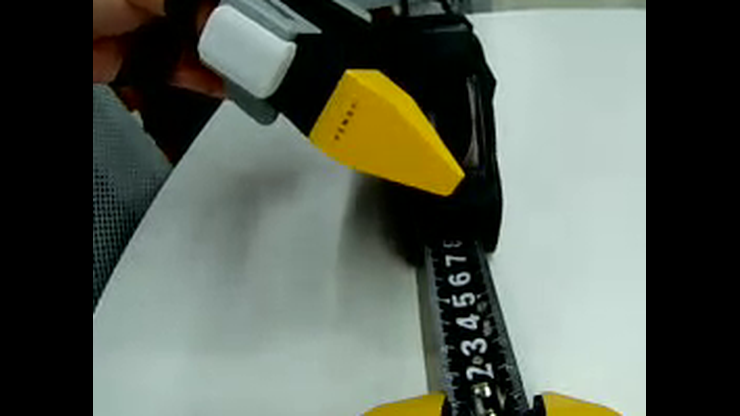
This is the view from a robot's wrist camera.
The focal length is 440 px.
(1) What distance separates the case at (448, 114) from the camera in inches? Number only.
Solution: 7.0
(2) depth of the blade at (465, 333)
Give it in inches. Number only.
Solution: 5.2
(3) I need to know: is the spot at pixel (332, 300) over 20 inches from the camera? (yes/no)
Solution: No
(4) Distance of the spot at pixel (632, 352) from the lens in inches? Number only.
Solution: 5.5
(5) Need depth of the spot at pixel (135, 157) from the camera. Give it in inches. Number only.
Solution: 12.0
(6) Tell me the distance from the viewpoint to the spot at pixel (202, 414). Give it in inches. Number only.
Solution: 6.3
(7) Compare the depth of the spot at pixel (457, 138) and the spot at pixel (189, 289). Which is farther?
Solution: spot at pixel (189, 289)
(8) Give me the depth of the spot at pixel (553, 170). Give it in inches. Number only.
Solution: 9.2
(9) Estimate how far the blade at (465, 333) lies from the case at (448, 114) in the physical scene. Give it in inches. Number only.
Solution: 3.5
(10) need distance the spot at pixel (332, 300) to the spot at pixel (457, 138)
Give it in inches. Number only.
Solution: 3.5
